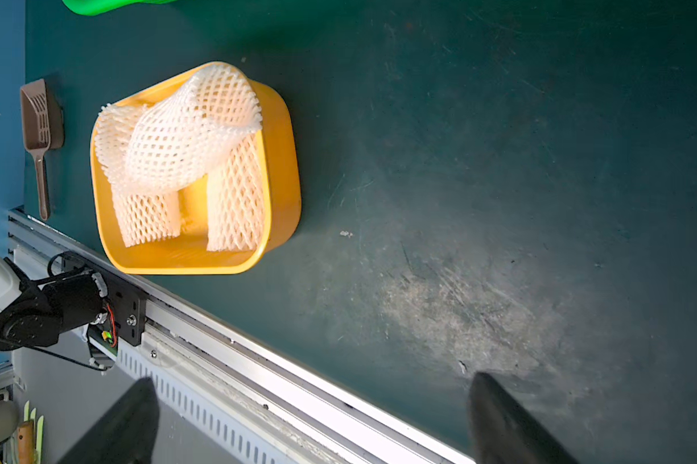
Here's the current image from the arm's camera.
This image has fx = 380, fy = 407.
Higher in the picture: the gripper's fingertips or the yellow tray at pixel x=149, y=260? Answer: the yellow tray at pixel x=149, y=260
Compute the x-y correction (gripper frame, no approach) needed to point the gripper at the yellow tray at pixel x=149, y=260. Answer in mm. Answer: left by 162, then down by 153
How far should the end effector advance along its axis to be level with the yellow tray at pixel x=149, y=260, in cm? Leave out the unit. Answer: 25.8
